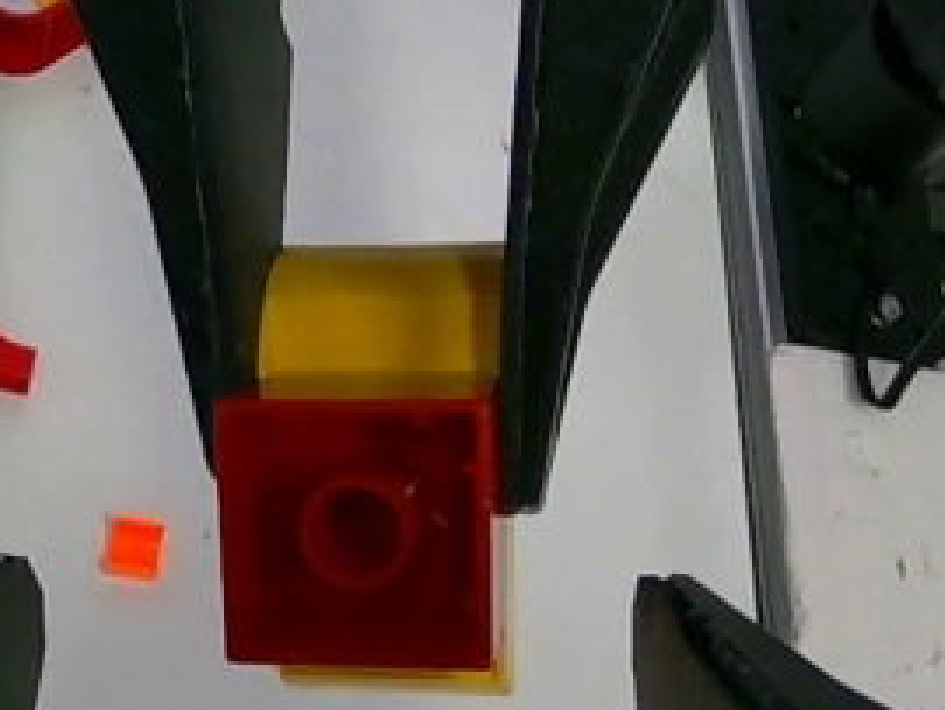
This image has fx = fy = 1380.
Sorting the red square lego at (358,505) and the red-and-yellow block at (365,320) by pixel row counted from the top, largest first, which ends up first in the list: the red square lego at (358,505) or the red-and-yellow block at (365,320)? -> The red square lego
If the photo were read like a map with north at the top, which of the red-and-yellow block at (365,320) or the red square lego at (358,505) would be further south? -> The red square lego
